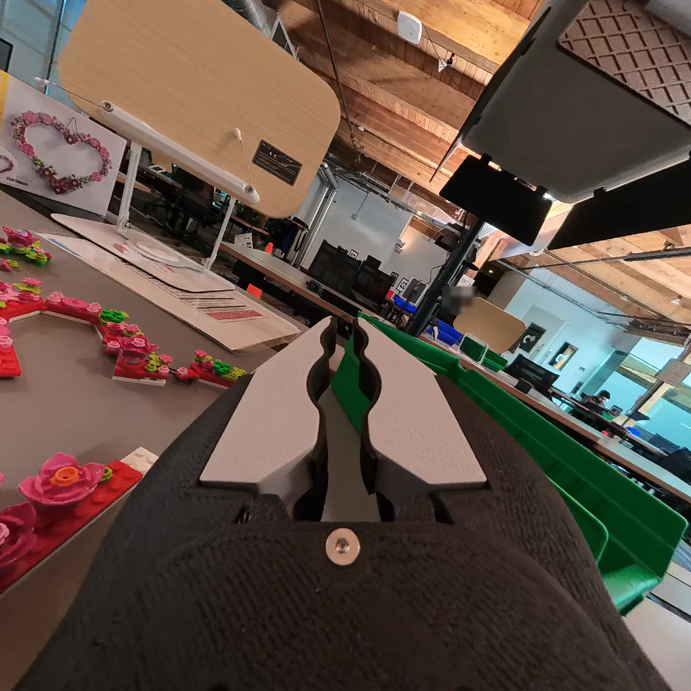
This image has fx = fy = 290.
How far from the camera would you say the surface at (72, 3) is? Roughly is fine. Reply in plain English. -> The depth of the surface at (72, 3) is 185 inches.
How far from the camera would you say the flowered heart sections at (131, 351) is? Roughly is fine. Reply in plain English. -> The depth of the flowered heart sections at (131, 351) is 8 inches.
How far from the camera would you say the surface at (635, 495) is? Roughly is fine. Reply in plain English. -> The depth of the surface at (635, 495) is 10 inches.
How far from the camera would you say the surface at (157, 38) is? Roughly is fine. Reply in plain English. -> The depth of the surface at (157, 38) is 16 inches.
